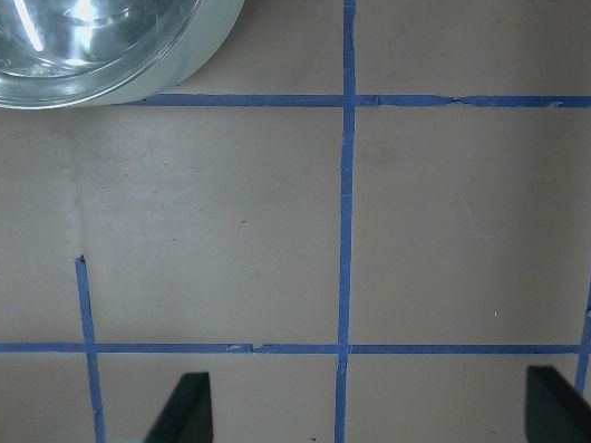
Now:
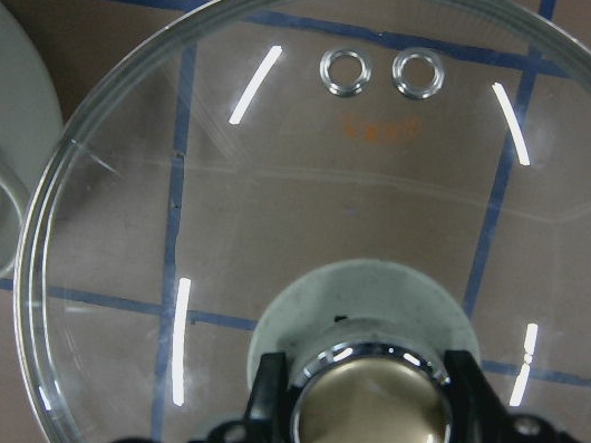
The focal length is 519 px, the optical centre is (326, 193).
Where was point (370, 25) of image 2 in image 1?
out of view
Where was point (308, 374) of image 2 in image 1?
out of view
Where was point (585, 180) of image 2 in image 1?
out of view
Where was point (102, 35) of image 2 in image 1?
out of view
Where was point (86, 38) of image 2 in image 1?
out of view
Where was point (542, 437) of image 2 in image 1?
on the gripper
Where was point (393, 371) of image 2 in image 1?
out of view
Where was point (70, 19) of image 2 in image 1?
out of view
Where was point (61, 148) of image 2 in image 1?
moved
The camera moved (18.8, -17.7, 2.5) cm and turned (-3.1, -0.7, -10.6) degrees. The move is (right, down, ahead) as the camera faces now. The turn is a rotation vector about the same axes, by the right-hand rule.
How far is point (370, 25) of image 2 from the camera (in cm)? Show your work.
Same point in image 1: out of view, so can't triangulate
Depth ≈ 33.5 cm
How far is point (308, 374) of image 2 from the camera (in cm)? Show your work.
Same point in image 1: out of view, so can't triangulate
Depth ≈ 12.9 cm
